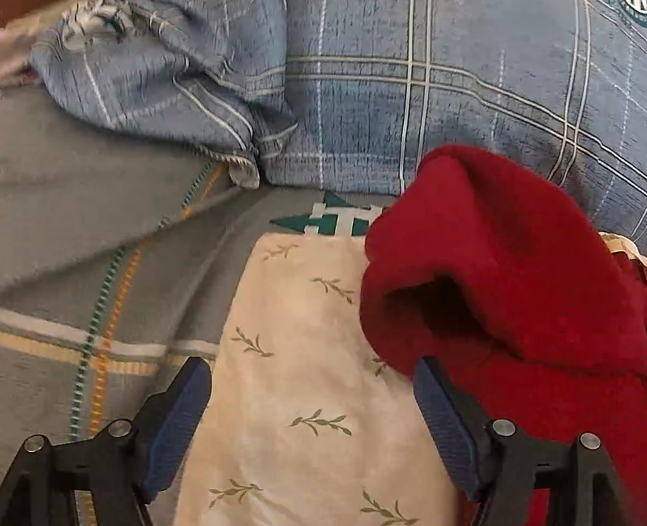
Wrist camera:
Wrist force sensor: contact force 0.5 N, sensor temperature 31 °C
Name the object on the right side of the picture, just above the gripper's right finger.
A bunched-up red cloth
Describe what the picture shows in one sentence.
A two-fingered black gripper is held over a cream leaf-print cloth and a bunched red cloth, with grey striped fabric to the left and blue plaid fabric at the top.
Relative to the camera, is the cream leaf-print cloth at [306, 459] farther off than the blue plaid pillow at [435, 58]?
no
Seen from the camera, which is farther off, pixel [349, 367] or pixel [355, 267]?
pixel [355, 267]
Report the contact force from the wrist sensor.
0.5 N
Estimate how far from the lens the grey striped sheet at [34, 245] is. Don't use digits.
four inches
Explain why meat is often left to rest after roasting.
Resting lets the juices settle back through the meat, so less is lost when it is cut.
